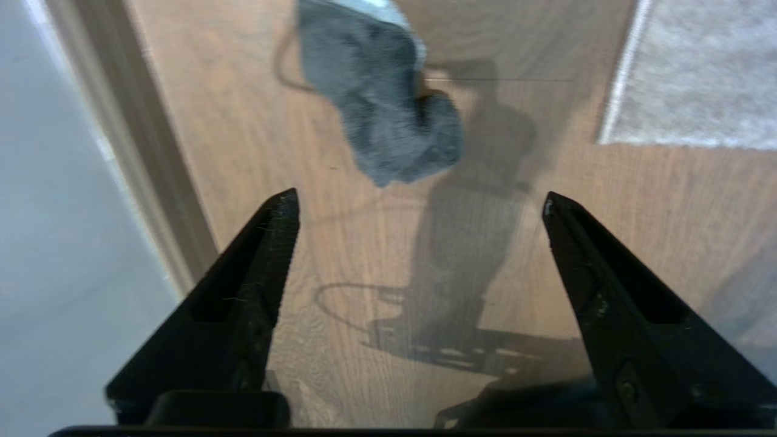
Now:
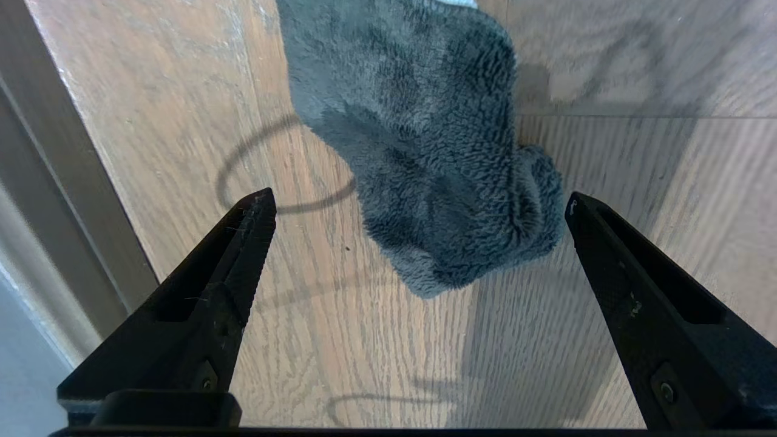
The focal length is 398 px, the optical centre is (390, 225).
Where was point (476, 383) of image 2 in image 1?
[420, 265]
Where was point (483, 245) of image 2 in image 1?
[405, 142]
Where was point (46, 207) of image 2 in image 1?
[142, 137]
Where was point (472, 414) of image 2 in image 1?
[419, 291]
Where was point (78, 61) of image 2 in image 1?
[161, 43]
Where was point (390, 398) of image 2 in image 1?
[362, 283]
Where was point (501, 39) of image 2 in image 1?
[410, 40]
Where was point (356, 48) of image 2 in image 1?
[340, 43]
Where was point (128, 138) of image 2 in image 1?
[189, 93]
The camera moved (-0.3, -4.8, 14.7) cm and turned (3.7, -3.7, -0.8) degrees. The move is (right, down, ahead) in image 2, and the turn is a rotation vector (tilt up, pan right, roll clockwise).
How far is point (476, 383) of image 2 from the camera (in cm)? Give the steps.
Match in image 1: (420, 265)
Lens distortion: small
With the camera's turn undone = (420, 265) rotated by (-3.7, 3.7, 0.8) degrees = (446, 292)
Parallax in y = 292 - 383 = -91 px
Pixels from centre = 292 - 225 = 67 px
Depth = (focal length * move down - pixels from centre * move ahead) / parallax = (398 * (-4.8) - 67 * 14.7) / (-91) = (-1910.4 - 984.9) / (-91) = -2895.3 / (-91) = 31.8 cm
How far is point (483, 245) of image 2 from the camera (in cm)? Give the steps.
Match in image 1: (405, 142)
Lens distortion: small
With the camera's turn undone = (405, 142) rotated by (-3.7, 3.7, 0.8) degrees = (432, 169)
Parallax in y = 169 - 245 = -76 px
Pixels from centre = 169 - 225 = -56 px
Depth = (focal length * move down - pixels from centre * move ahead) / parallax = (398 * (-4.8) - (-56) * 14.7) / (-76) = (-1910.4 - (-823.2)) / (-76) = -1087.2 / (-76) = 14.3 cm
